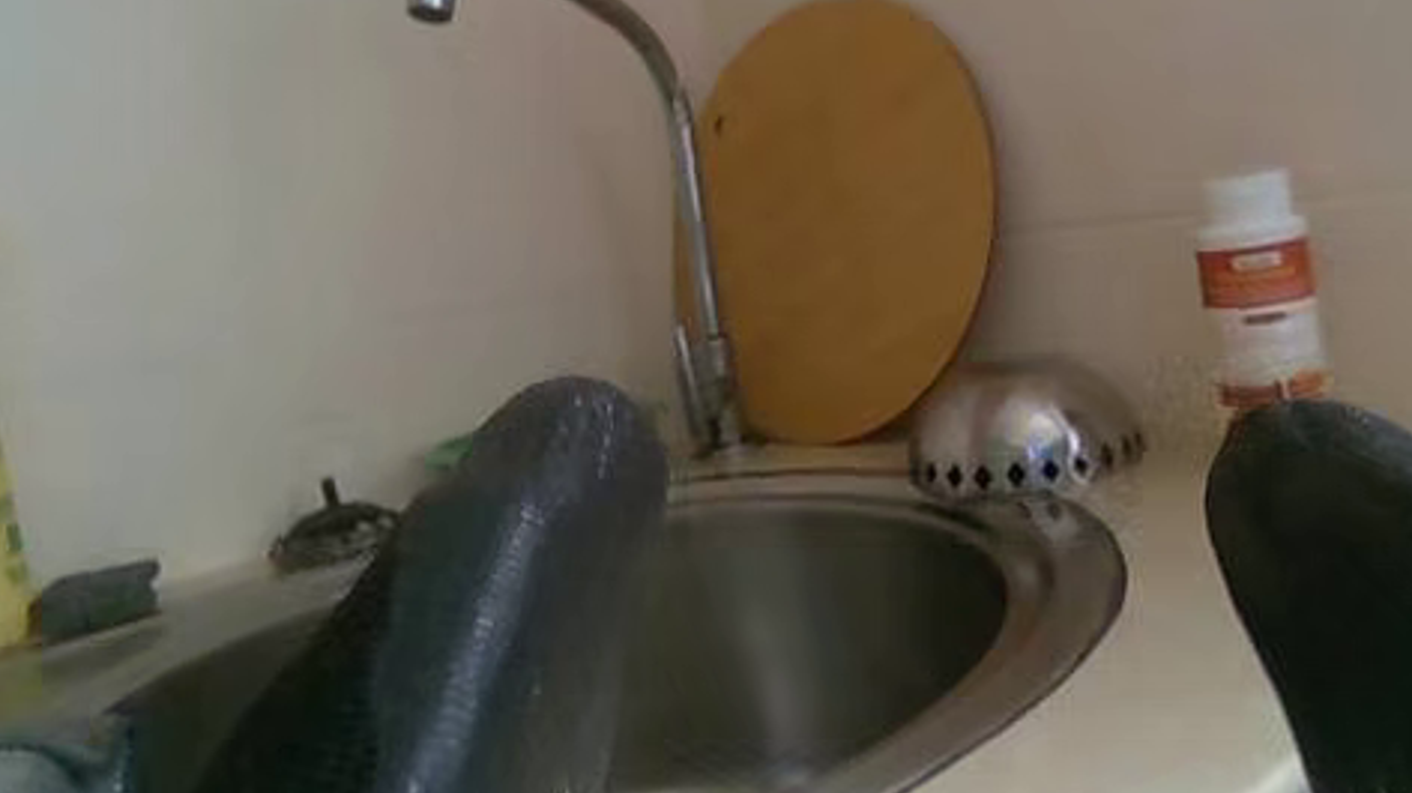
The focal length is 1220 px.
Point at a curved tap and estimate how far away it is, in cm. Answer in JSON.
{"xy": [686, 172], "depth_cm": 80.9}
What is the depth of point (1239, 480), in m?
0.095
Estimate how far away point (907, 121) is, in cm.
77.0
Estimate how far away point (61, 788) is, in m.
0.429
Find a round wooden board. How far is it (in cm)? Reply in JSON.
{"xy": [842, 219], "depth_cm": 80.0}
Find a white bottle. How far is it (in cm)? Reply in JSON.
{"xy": [1260, 288], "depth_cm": 52.9}
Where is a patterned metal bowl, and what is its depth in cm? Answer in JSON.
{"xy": [1018, 435], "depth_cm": 58.7}
